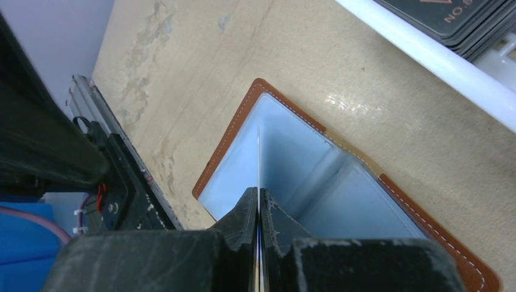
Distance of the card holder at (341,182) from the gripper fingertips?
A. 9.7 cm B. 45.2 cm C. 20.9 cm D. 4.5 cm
D.
